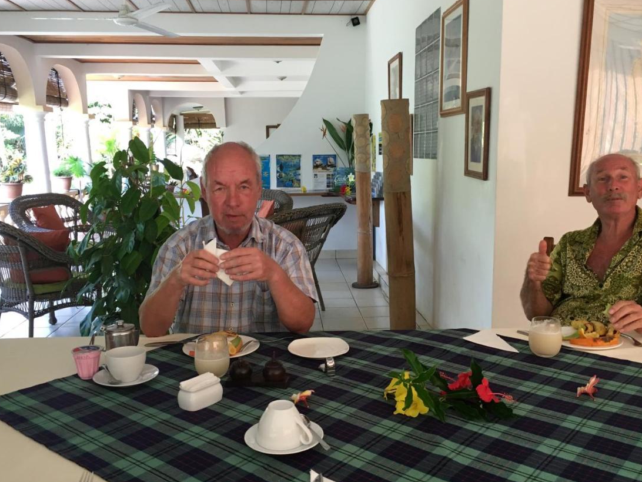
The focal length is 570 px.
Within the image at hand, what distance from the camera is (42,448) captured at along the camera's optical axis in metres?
1.11

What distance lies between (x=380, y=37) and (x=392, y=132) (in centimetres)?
262

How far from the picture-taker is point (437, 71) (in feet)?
12.7

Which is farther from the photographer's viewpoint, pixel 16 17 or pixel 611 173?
pixel 16 17

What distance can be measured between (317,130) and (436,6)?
3.44 metres

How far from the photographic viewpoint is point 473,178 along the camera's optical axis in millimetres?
3148

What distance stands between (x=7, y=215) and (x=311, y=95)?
4.59 metres

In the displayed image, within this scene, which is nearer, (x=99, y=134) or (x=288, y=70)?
(x=288, y=70)

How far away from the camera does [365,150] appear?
5559 mm

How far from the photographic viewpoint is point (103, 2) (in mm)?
6499

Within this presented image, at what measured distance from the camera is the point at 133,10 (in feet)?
22.2

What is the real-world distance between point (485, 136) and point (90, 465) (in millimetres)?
2404

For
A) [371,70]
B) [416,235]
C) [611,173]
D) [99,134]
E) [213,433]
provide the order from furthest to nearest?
[99,134] > [371,70] > [416,235] > [611,173] > [213,433]

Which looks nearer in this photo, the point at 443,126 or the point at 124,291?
the point at 124,291

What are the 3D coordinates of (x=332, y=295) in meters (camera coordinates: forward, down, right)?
(5.48, 0.52, 0.11)

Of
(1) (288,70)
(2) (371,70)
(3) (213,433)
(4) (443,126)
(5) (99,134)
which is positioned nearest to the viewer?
(3) (213,433)

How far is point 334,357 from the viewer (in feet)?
5.09

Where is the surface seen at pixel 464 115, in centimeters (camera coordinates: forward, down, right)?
(329, -72, 83)

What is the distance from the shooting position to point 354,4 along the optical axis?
21.1ft

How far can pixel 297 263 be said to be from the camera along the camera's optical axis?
2061 millimetres

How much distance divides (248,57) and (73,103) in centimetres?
421

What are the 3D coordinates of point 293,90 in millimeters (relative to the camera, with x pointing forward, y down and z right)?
(14131, -3674, -678)

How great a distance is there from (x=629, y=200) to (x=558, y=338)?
0.75 metres
